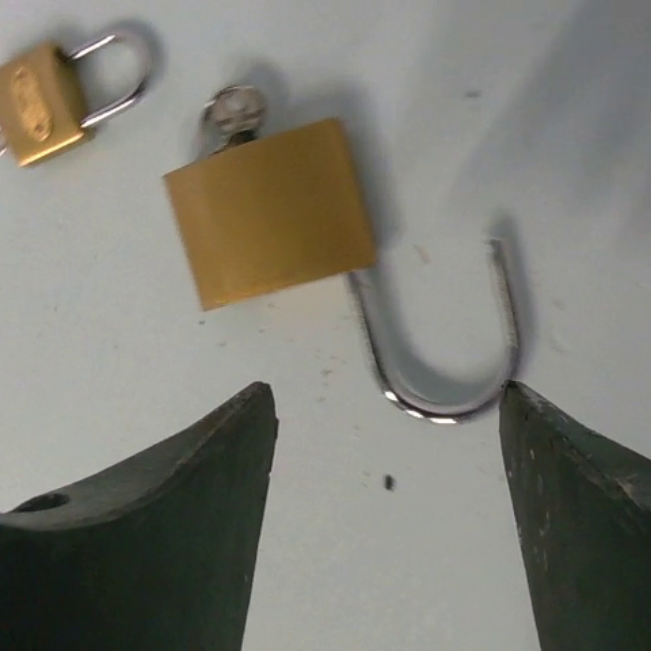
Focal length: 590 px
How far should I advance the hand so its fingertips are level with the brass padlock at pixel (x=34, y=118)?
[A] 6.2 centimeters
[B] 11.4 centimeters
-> B
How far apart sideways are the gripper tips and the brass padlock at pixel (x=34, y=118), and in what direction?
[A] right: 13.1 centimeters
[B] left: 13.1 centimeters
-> B
